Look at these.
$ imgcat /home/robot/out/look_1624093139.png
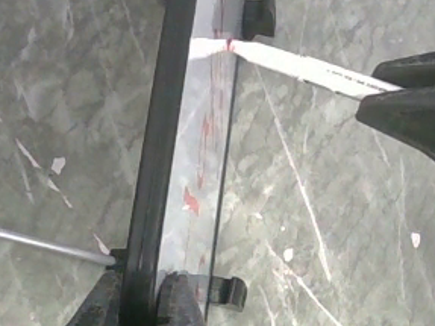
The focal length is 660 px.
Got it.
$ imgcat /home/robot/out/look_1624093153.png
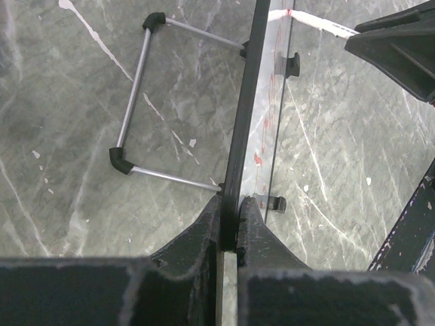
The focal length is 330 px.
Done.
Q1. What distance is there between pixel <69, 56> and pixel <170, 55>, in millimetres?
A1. Just about 89 millimeters.

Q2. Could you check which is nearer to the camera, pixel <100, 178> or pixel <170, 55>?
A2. It's pixel <100, 178>.

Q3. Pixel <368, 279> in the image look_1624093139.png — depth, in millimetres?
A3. Close to 401 millimeters.

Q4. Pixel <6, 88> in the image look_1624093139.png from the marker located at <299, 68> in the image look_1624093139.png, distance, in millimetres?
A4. Somewhere around 139 millimeters.

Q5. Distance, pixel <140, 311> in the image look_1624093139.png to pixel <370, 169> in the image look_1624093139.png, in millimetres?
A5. roughly 326 millimeters

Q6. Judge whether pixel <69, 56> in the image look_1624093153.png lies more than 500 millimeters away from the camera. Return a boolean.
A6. false

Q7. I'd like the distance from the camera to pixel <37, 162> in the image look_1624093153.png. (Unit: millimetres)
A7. Its depth is about 262 millimeters.

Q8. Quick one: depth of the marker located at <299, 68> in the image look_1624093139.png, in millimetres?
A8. The depth is 255 millimeters.

